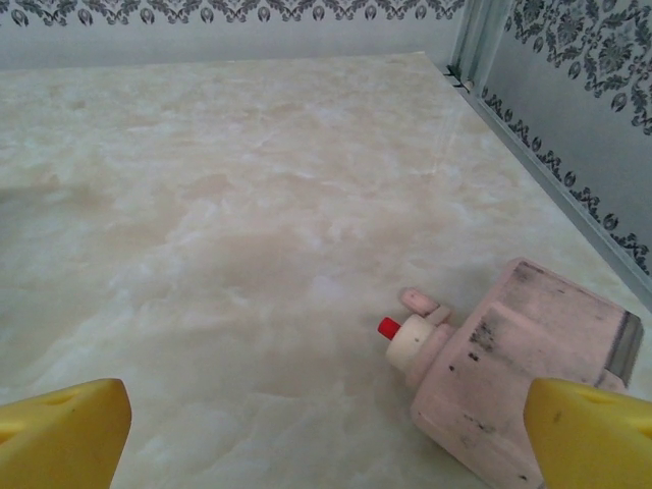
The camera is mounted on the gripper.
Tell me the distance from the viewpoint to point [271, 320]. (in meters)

0.220

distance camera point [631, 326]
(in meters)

0.161

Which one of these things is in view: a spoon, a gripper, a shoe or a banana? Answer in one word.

Gripper

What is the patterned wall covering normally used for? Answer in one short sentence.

It is used to decorate walls.

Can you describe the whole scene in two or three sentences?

A worn, dirty pink object with a cream-coloured neck and a red tip lies on a pale, marble-patterned surface. Light walls with a dark ornamental pattern stand behind and to the right of the surface. Two yellow gripper fingers show at the lower left and lower right.

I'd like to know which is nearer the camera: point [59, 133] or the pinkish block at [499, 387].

pinkish block at [499, 387]

